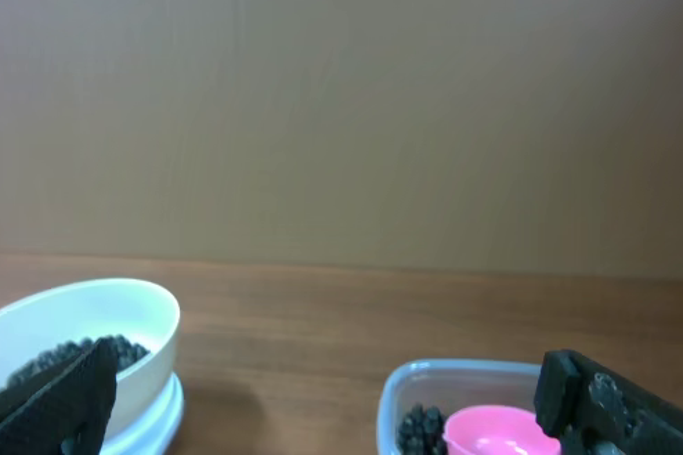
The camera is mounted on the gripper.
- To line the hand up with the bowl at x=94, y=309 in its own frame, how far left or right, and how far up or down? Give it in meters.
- Left by 0.231 m; down by 0.196 m
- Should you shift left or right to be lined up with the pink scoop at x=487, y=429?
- Right
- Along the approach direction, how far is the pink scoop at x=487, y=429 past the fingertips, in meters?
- 0.154 m
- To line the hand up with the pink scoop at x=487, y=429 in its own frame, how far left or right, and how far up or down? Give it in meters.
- Right by 0.110 m; down by 0.209 m
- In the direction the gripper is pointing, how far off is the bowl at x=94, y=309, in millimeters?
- 273 mm
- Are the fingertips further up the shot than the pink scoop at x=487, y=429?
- Yes
